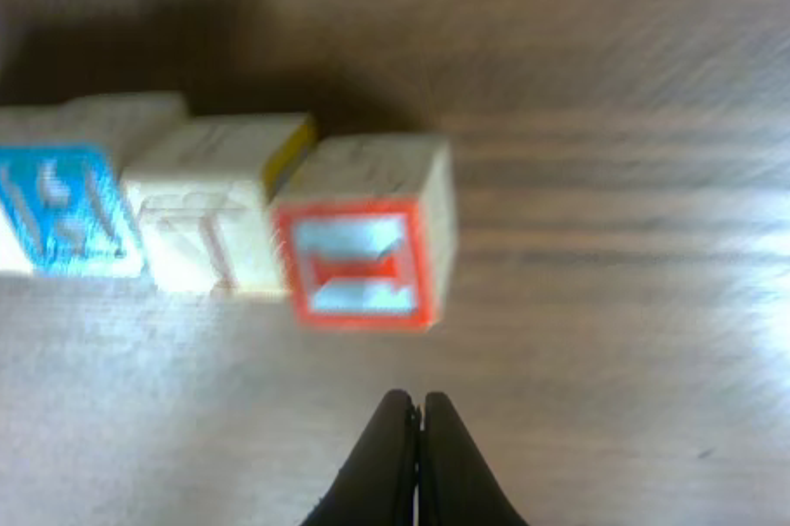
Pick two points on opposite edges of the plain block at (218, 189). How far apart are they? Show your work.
Physical size ≈ 3.9 cm
Edges: (218, 118), (218, 292)
Size in the image = 292 − 118 = 174 px
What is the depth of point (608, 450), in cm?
16.5
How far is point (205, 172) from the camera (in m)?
0.108
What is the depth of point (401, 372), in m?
0.164
